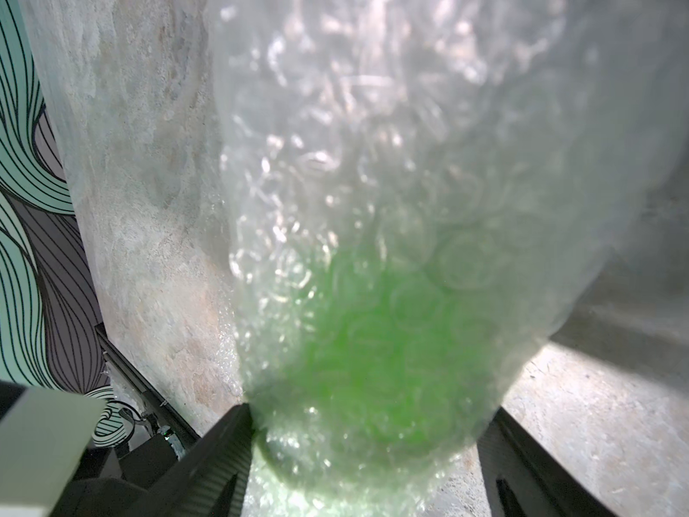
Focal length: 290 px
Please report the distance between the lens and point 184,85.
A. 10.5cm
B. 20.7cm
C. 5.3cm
B
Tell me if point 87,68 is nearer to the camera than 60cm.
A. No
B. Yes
B
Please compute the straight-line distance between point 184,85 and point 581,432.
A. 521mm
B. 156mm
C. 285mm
C
